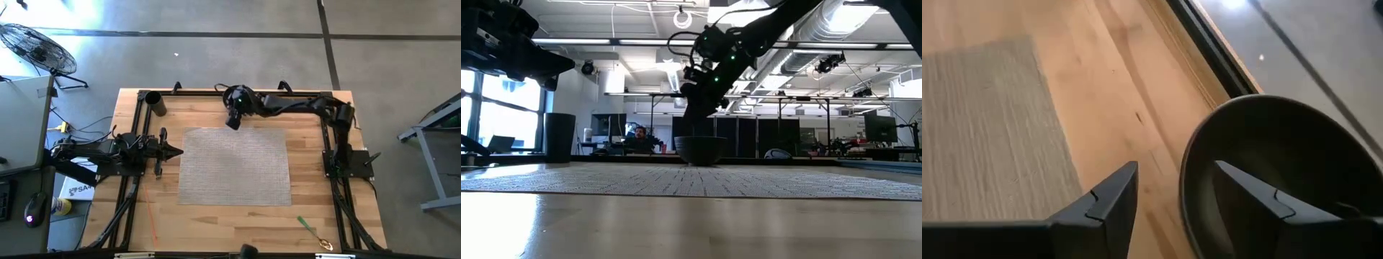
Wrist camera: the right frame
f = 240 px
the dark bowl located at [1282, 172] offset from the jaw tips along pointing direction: 81 mm
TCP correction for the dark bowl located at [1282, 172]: right: 99 mm, then down: 50 mm
